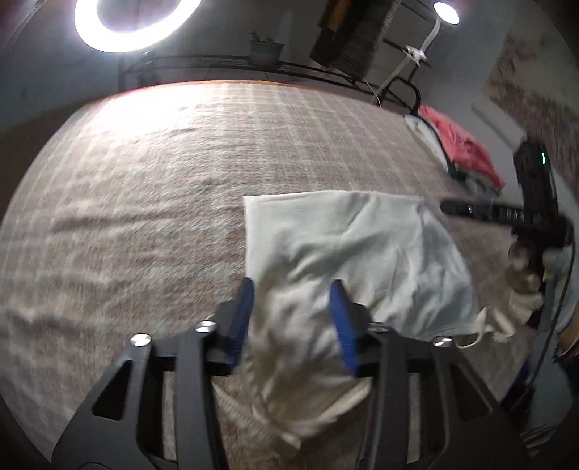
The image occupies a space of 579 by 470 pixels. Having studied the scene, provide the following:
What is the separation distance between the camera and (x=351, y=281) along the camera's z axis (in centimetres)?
15.5

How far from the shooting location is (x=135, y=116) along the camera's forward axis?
0.26 metres

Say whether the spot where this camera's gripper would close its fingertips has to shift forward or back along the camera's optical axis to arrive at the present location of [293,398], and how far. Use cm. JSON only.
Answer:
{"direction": "back", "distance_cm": 2.5}

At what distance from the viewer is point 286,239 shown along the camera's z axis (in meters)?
0.16

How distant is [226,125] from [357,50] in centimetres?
74.0

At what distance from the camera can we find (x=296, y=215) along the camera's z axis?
182mm

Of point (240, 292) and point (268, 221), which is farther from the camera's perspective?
point (268, 221)

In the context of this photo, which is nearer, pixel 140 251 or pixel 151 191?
pixel 140 251

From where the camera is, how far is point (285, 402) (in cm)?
10.5

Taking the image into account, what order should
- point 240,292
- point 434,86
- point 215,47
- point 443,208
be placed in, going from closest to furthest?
1. point 240,292
2. point 443,208
3. point 215,47
4. point 434,86

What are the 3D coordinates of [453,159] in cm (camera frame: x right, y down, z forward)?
(31.6, -13.3, 32.9)

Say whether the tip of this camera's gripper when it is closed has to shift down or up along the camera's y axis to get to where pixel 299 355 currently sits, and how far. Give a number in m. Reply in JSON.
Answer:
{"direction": "down", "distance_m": 0.040}

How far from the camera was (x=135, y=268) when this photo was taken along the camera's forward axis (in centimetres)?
13.9

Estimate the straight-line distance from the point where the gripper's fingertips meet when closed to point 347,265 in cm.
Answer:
5.5

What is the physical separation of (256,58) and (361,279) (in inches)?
39.19

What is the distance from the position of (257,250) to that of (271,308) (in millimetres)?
42

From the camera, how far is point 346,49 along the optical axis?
0.66 metres

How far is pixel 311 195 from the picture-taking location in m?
0.20

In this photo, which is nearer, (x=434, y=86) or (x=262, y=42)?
(x=262, y=42)

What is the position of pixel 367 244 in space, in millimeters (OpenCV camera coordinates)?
(64, 14, 176)

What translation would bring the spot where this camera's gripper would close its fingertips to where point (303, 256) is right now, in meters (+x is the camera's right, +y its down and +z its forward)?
(0.010, -0.015, 0.026)

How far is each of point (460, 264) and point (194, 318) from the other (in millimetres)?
247

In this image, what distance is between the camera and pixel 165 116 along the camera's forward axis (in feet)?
0.86

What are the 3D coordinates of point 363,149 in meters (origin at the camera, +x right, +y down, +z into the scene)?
(0.111, -0.118, 0.307)

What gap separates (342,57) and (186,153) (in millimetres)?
824

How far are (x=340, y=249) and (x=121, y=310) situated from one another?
171mm

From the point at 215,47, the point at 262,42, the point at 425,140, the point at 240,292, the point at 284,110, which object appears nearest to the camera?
the point at 240,292
